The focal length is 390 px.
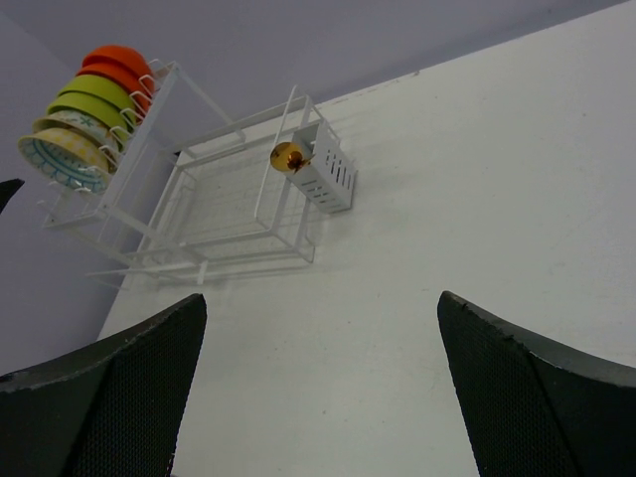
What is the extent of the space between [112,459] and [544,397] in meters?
0.091

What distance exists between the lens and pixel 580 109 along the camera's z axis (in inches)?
19.62

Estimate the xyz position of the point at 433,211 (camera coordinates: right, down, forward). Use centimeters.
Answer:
(14.9, -4.6, 53.9)

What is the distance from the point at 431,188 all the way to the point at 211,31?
51.2cm

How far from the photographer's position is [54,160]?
0.581 metres

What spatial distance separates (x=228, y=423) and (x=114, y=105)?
0.497m

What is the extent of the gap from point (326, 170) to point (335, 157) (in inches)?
1.54

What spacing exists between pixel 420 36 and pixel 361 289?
1.484 ft

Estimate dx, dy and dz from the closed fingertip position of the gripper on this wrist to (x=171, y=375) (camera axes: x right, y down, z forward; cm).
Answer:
(-4.4, 2.0, -3.6)

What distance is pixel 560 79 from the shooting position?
535 mm

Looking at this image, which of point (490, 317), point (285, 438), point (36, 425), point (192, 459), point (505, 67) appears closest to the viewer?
point (36, 425)

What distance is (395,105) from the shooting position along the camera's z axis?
0.689m

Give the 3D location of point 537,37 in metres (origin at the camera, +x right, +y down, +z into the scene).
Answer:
(0.326, -0.320, 0.595)

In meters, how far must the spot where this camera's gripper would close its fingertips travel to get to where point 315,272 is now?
0.448

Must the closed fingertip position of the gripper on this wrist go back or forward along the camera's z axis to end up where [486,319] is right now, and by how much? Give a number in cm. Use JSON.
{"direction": "back", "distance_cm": 3.9}

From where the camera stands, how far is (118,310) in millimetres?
835

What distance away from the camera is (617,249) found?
1.308ft

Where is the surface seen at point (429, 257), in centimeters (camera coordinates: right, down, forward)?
(13.5, 1.7, 50.7)

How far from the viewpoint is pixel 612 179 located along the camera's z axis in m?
0.436

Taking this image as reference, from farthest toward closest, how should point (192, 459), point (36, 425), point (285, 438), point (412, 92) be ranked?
point (412, 92) → point (192, 459) → point (285, 438) → point (36, 425)

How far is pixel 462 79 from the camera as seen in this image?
63.4 cm

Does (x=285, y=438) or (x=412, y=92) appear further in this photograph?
(x=412, y=92)

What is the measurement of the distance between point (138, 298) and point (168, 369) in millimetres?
790

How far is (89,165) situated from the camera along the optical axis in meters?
0.564

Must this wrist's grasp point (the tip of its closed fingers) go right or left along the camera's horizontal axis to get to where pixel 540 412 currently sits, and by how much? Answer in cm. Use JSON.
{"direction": "right", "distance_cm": 4.5}

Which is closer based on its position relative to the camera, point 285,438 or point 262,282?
point 285,438

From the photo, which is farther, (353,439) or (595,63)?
(595,63)
